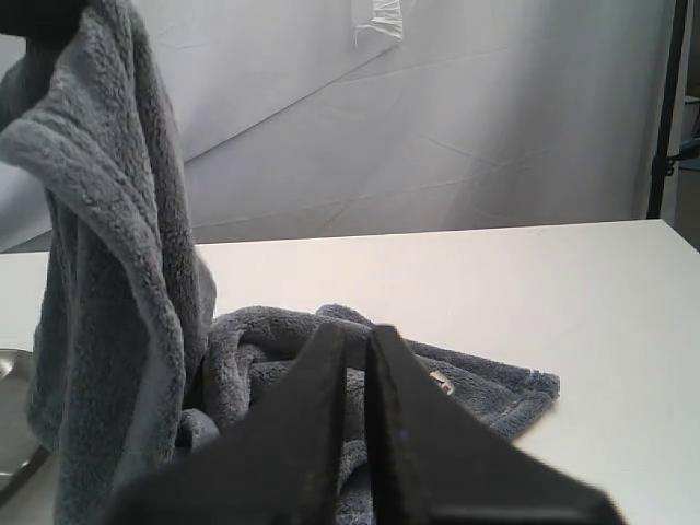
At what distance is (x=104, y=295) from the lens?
17.9 centimetres

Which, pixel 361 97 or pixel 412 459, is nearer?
pixel 412 459

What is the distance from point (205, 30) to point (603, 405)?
2.063ft

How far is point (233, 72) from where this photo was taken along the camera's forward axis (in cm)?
73.0

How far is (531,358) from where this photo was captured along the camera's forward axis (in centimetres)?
37.1

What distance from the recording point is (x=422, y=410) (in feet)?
0.261

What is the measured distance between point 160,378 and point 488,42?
639 mm

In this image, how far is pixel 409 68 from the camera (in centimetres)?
71.6

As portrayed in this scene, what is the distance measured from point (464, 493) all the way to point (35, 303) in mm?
553

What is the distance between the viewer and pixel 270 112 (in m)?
0.752

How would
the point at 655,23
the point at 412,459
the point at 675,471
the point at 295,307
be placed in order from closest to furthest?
the point at 412,459
the point at 675,471
the point at 295,307
the point at 655,23

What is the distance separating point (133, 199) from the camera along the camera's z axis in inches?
6.18

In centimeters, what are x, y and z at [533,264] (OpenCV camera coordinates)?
(16.7, 2.2, 48.9)

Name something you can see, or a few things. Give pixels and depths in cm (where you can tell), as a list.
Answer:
- white backdrop (438, 131): 75.0 cm
- towel (111, 275)

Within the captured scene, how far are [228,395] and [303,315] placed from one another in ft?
0.289

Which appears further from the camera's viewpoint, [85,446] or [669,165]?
[669,165]

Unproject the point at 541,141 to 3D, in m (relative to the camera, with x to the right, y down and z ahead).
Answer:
(0.266, -0.136, 0.745)

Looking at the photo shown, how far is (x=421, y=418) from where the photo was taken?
3.02 inches
